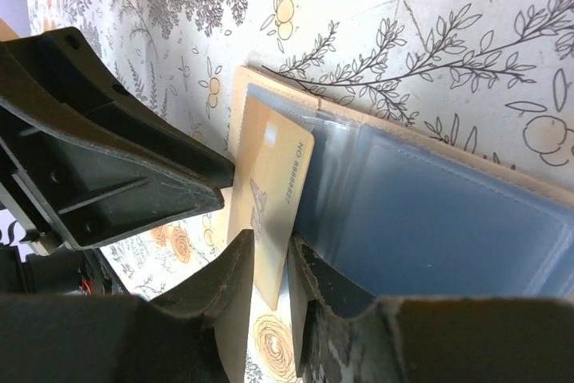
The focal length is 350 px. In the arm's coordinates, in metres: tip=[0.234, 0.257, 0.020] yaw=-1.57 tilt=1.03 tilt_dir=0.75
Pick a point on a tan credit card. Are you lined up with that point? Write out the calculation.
Tan credit card: at (277, 143)
Where the gripper would land, going straight down: (279, 235)
Gap right in the picture ≈ -0.002 m
Gap up in the picture ≈ 0.040 m
Picture right, in the arm's axes = (cos(yaw), sin(yaw)) = (cos(-1.57), sin(-1.57)) = (0.001, -1.000)
Picture up, in the arm's axes = (-sin(yaw), cos(yaw)) = (1.000, 0.001)
Move = gap right · picture right + gap up · picture up = -0.002 · (0.001, -1.000) + 0.040 · (1.000, 0.001) = (0.040, 0.002) m
New position = tip + move = (0.234, 0.257) + (0.040, 0.002) = (0.274, 0.259) m
Distance to move = √(0.040² + 0.002²) = 0.040 m
Lined up (within 0.02 m)? 0.040 ≥ 0.02, so no
